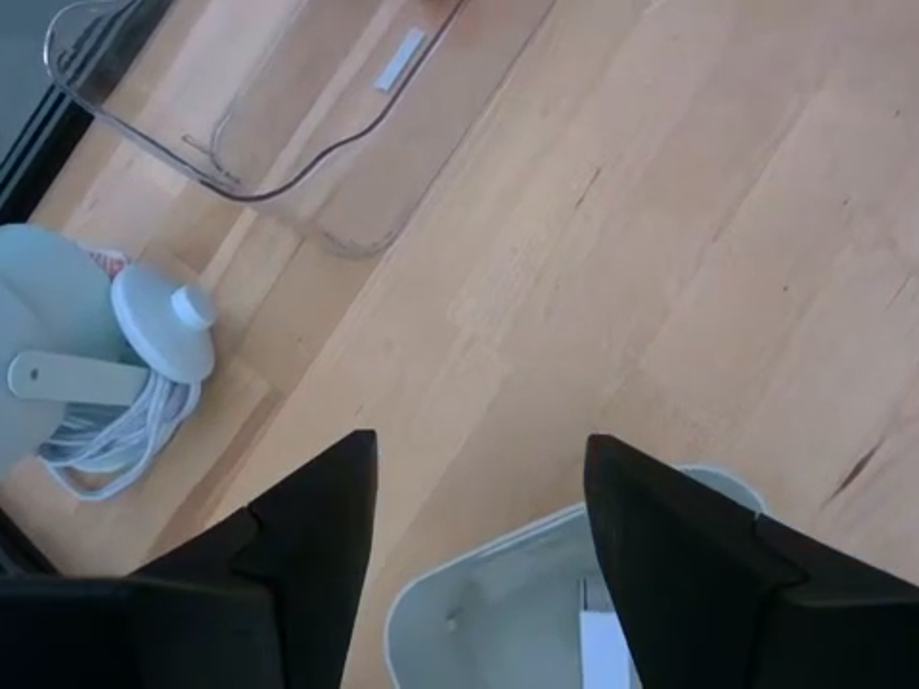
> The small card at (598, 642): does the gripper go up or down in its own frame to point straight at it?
down
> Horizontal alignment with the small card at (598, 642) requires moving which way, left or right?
right
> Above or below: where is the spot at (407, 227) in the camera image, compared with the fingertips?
above
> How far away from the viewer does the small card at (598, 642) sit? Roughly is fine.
roughly 22 cm
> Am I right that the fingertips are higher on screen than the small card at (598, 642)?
yes
